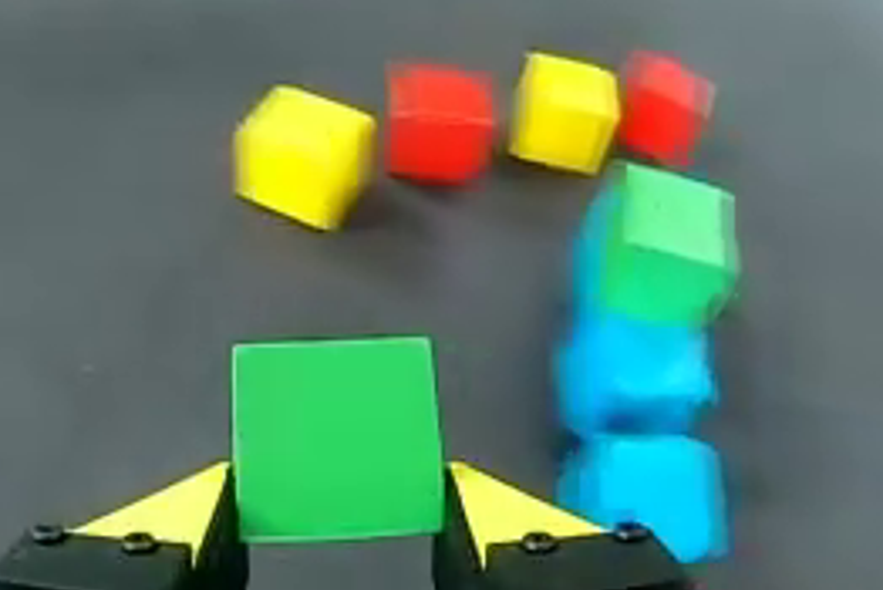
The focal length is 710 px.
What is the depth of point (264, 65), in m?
0.30
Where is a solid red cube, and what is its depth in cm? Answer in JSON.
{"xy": [436, 106], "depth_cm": 24.2}
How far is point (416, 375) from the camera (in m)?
0.10
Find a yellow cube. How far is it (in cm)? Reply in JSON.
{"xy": [301, 153], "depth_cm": 22.0}
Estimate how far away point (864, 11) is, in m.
0.42
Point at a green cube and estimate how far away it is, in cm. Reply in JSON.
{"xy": [331, 416], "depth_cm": 9.8}
